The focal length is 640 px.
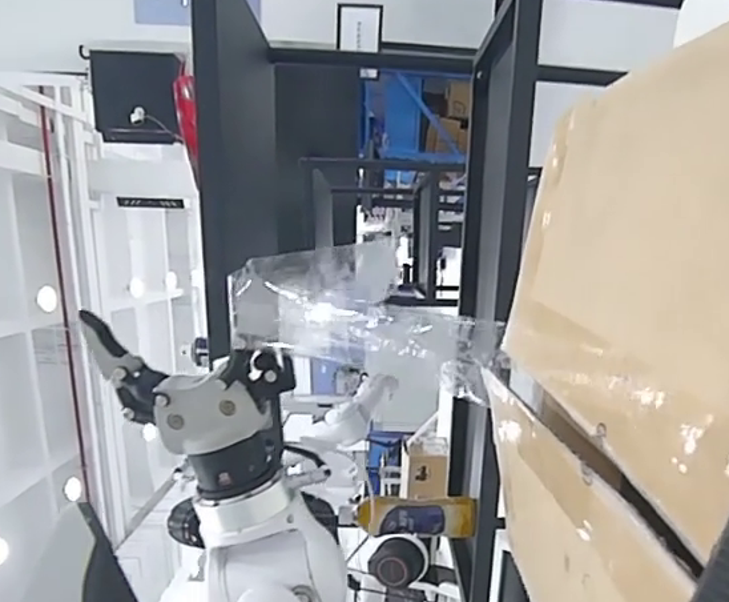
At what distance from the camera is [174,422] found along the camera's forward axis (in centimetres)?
46.5

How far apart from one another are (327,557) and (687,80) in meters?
0.41

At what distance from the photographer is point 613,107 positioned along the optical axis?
228mm

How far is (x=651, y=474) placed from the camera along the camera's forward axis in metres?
0.15

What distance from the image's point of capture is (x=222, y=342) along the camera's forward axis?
747 mm

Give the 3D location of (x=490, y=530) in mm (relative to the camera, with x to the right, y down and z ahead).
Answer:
(148, 284, 744)

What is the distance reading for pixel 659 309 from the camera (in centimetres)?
16.6

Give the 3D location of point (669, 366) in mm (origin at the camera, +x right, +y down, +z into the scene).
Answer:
(76, 17, 153)

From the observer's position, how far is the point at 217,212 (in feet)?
2.45

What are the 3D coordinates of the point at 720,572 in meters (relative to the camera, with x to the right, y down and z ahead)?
(0.050, 0.038, 0.080)

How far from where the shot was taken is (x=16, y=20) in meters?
3.32

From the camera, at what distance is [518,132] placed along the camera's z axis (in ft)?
2.32

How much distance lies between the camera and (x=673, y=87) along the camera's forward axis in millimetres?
183
